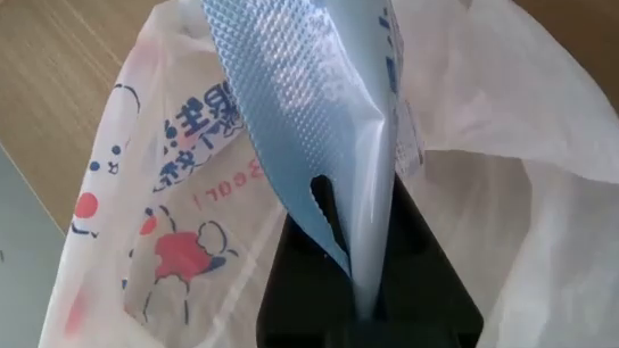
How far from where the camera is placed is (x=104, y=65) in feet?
1.072

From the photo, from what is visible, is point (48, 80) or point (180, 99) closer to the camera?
point (180, 99)

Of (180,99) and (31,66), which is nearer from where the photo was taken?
(180,99)

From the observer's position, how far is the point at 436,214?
26.0 cm

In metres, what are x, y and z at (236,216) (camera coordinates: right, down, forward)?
(-0.056, 0.033, 0.289)

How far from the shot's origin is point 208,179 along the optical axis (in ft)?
0.973

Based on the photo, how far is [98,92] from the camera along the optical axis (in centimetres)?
32.2

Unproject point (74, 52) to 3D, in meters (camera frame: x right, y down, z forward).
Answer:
(-0.216, -0.112, 0.335)

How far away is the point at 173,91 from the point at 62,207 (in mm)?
148

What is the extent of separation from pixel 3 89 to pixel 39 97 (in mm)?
41

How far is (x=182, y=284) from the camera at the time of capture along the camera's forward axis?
0.928ft

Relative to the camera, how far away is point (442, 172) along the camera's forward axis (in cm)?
26.3

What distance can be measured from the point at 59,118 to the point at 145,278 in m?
0.163

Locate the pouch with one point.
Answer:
(286, 107)

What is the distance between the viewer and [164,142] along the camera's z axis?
263 millimetres

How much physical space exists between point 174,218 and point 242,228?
5.6 centimetres

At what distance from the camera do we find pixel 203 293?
0.915 feet

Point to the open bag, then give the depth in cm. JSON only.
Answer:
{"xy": [173, 221], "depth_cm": 29.3}
